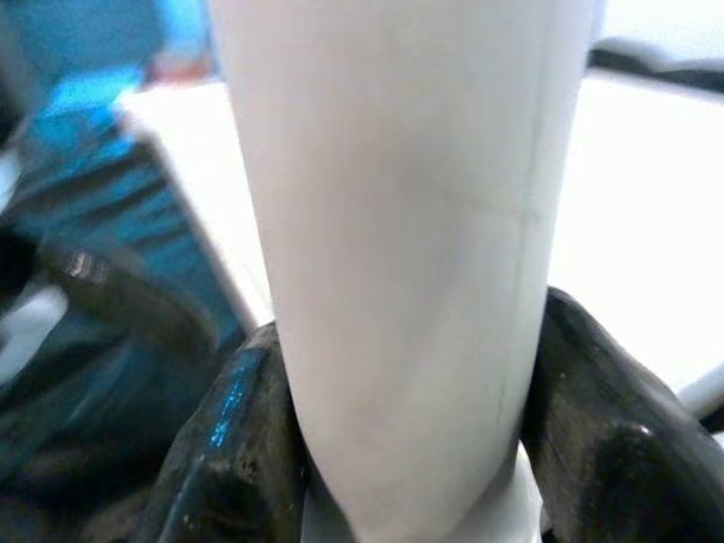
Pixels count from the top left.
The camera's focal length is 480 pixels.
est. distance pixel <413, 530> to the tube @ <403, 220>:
45 millimetres
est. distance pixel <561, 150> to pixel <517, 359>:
26 millimetres
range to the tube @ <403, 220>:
53 millimetres
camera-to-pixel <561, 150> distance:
55 millimetres
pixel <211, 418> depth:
61 millimetres
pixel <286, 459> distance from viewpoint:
63 millimetres
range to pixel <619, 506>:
57 millimetres
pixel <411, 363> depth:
57 millimetres
